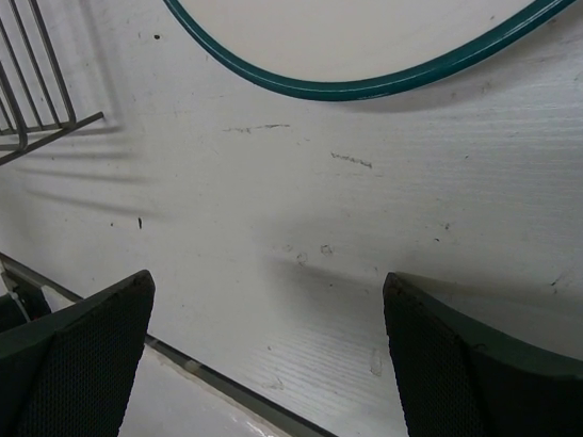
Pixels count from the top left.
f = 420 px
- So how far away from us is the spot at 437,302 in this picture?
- 11.2 centimetres
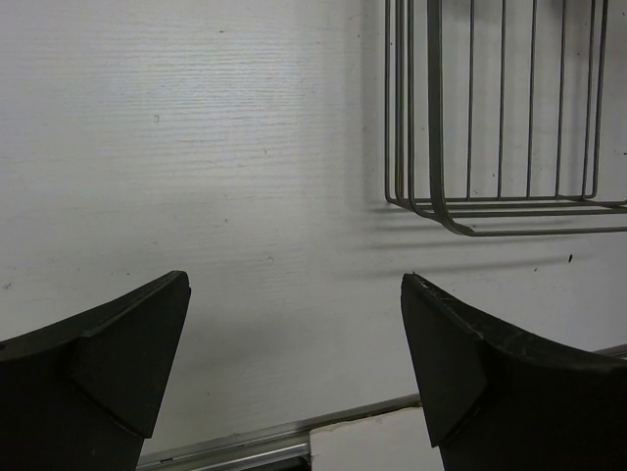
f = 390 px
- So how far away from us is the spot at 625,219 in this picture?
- 38.7 centimetres
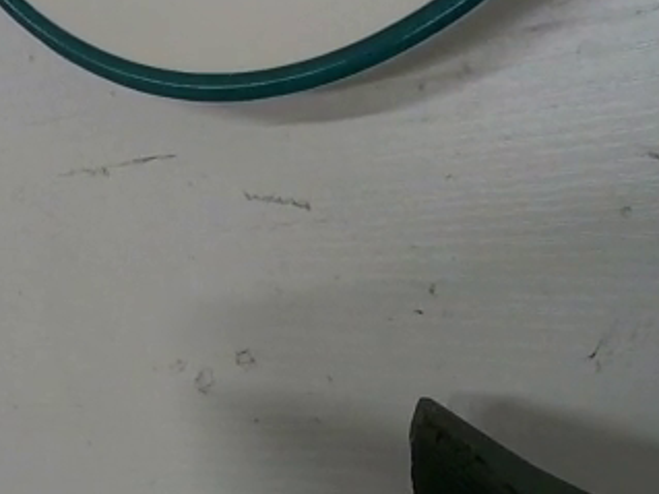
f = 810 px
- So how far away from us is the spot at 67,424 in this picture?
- 22.7 centimetres
